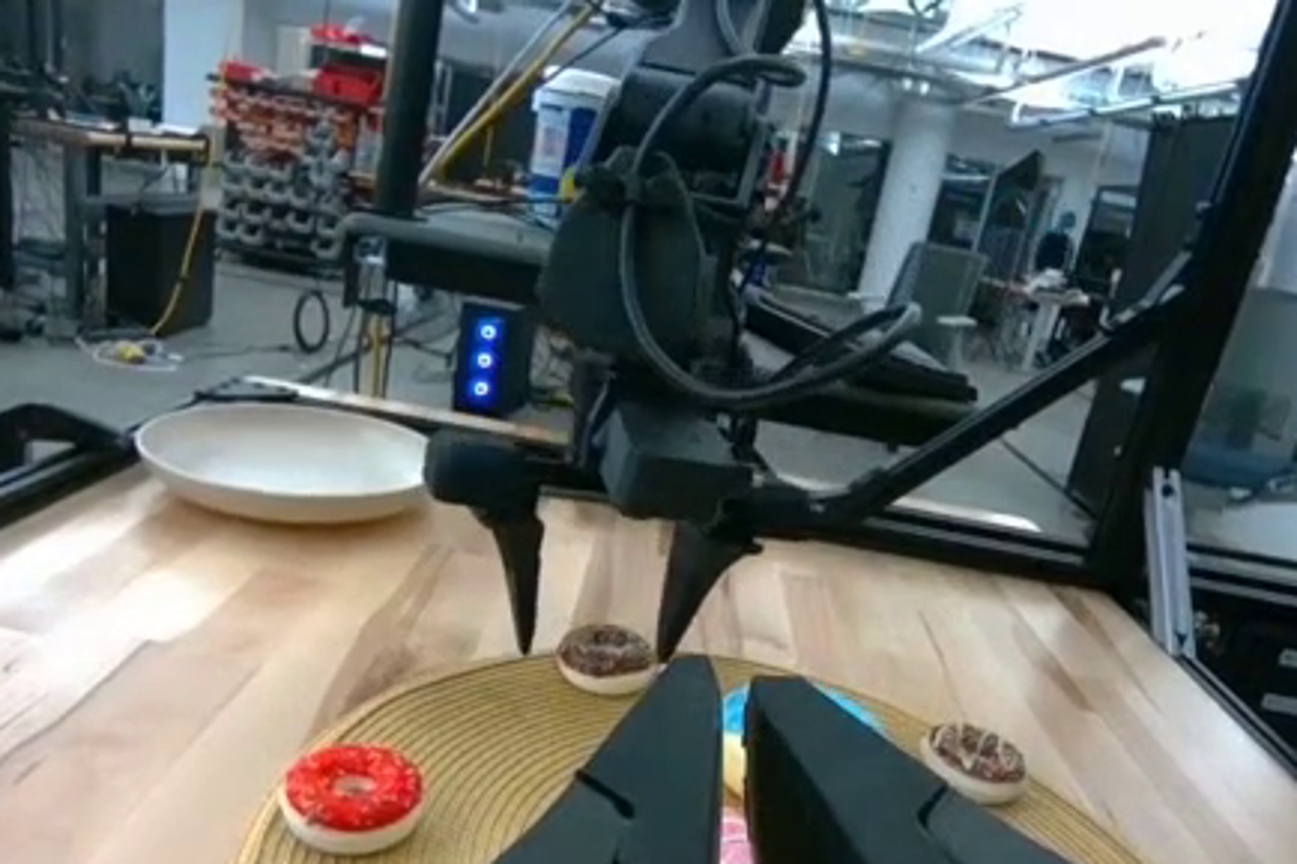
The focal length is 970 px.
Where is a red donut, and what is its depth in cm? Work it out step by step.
Pixel: (351, 793)
Endpoints: (282, 799), (419, 799)
Size in pixels = 419 - 282 = 137 px
True size ~ 4.5 cm
Depth = focal length * true size / size in pixels = 970 * 4.5 / 137 = 31.9 cm
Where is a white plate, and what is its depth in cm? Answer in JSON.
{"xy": [282, 464], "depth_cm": 66.4}
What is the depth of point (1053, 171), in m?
4.151
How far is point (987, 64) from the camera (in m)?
4.044
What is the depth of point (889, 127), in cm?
411.3
